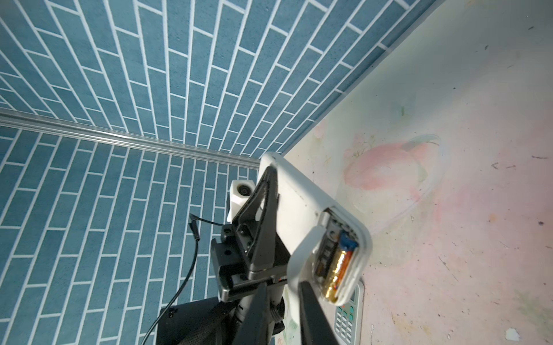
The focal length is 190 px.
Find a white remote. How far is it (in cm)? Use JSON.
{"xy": [348, 316], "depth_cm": 35.3}
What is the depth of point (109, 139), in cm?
61.4
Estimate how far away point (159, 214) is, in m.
0.627
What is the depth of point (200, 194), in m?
0.702
